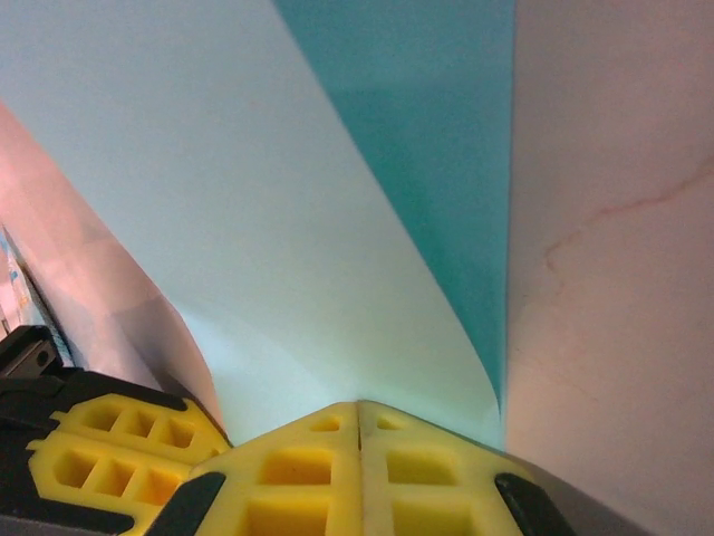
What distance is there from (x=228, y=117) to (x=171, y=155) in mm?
30

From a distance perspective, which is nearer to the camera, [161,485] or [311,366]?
[311,366]

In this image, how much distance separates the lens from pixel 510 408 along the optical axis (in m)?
0.07

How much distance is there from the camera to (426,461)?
0.07 meters

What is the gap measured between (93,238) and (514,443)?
0.620 feet

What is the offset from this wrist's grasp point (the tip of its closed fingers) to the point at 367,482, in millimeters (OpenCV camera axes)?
(0, -3, -33)

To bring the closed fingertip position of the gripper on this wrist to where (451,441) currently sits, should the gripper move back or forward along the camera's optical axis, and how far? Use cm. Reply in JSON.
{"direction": "back", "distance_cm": 2.1}

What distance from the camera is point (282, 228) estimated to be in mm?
91

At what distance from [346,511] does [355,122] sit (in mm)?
56

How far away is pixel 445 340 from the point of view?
72 mm

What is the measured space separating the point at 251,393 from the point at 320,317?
51 mm

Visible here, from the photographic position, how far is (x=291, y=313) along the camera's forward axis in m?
0.10

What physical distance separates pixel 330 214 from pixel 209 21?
0.04 metres

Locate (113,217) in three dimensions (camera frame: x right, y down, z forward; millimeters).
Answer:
(-86, -18, 154)

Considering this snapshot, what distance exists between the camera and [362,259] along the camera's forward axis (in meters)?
0.08

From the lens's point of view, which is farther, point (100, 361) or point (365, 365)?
point (100, 361)

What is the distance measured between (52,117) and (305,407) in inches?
5.39

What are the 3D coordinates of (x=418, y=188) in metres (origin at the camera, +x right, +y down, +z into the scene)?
(0.010, -0.012, 0.066)

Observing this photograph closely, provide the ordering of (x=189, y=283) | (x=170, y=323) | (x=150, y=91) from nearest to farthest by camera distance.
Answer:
1. (x=150, y=91)
2. (x=189, y=283)
3. (x=170, y=323)

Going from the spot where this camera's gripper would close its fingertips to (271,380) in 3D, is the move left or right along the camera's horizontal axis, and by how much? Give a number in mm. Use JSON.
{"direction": "left", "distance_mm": 24}

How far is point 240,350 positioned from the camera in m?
0.12

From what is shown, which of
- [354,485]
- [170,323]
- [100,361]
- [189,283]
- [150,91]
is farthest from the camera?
[100,361]

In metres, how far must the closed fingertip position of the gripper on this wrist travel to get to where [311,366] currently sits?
0.02

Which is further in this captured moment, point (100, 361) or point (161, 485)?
point (100, 361)

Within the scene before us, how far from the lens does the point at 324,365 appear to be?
9.7cm

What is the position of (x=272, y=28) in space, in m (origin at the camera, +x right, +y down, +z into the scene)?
(-0.014, -0.041, 0.075)

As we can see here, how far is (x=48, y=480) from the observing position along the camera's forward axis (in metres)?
0.12
